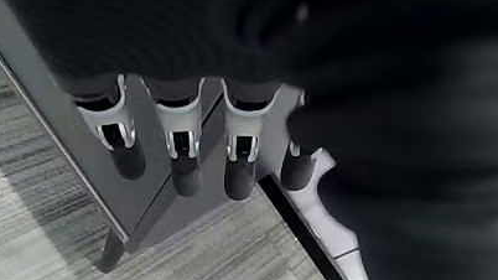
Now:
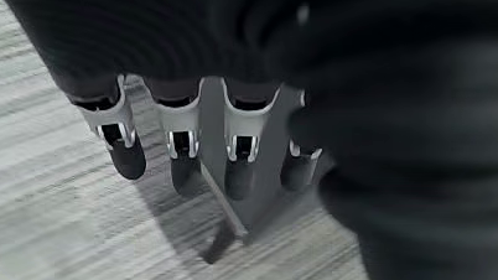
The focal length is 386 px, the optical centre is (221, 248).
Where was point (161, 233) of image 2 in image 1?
[50, 243]
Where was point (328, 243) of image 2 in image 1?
[221, 247]
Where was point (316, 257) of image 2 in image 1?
[212, 259]
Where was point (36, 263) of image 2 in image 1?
out of view
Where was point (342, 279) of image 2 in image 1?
out of view
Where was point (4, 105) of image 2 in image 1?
out of view
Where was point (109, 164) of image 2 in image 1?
out of view
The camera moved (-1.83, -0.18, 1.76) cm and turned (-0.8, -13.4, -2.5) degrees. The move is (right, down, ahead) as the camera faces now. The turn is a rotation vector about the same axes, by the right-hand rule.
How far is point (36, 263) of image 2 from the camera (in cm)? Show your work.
Match in image 1: out of view, so can't triangulate
Depth ≈ 55.2 cm
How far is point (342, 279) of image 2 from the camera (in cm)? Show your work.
Match in image 1: out of view, so can't triangulate
Depth ≈ 68.7 cm
